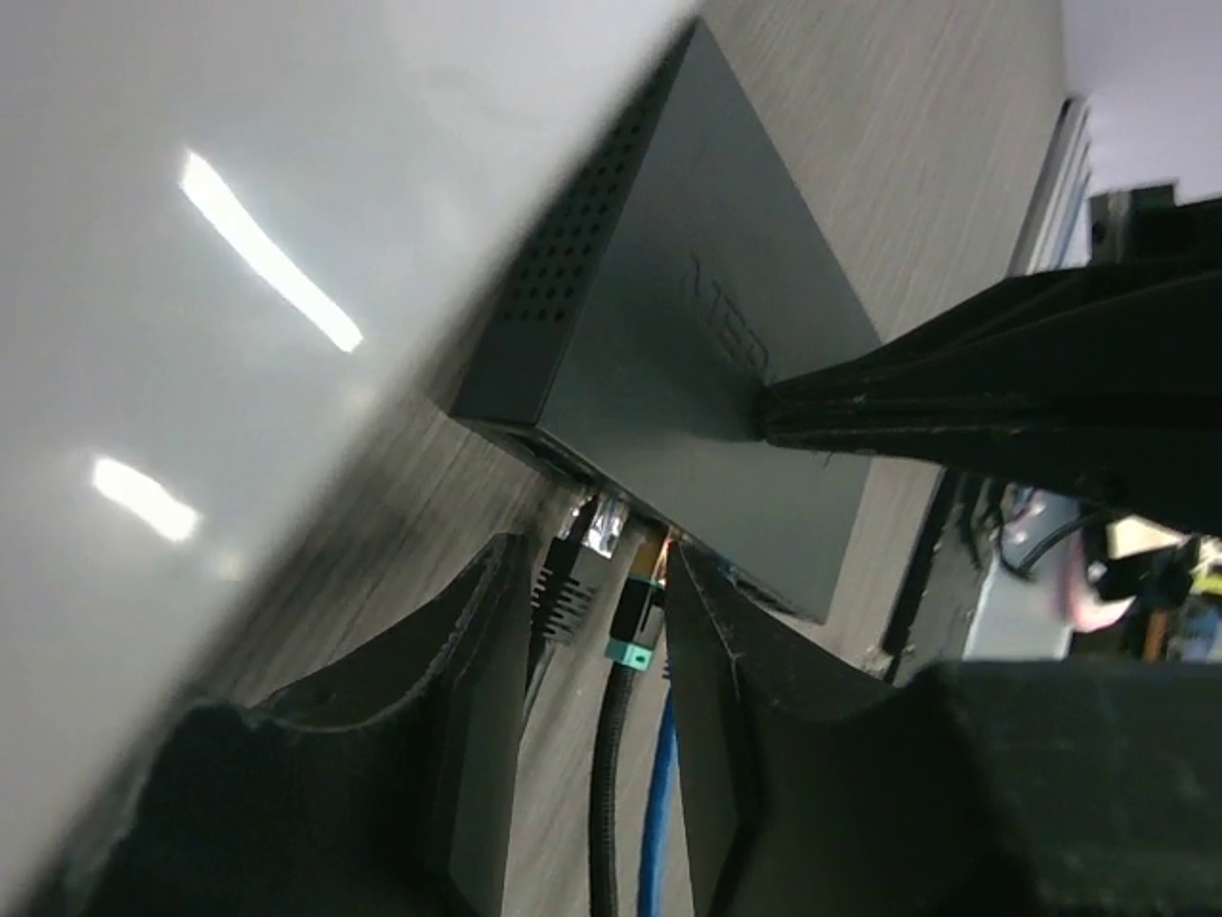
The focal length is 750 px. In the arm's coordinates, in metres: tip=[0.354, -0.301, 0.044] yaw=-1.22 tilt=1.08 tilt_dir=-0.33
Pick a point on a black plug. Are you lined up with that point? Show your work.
Black plug: at (558, 579)
Spot straight below the gripper: (498, 533)
Offset right in the image: about 0.008 m
Offset up in the image: about -0.010 m
Image right, in the arm's axes = (cos(yaw), sin(yaw)) = (cos(-1.22), sin(-1.22)) = (0.344, -0.939)
Image up, in the arm's axes = (-sin(yaw), cos(yaw)) = (0.939, 0.344)
Move = offset right * image right + offset up * image up = 0.008 * (0.344, -0.939) + (-0.010) * (0.939, 0.344) = (-0.007, -0.011) m
Goal = tip + move = (0.354, -0.301) + (-0.007, -0.011) = (0.347, -0.312) m
Length of the move = sqrt((-0.007)^2 + (-0.011)^2) = 0.013 m
Lined up (within 0.02 m)? 0.013 < 0.02, so yes
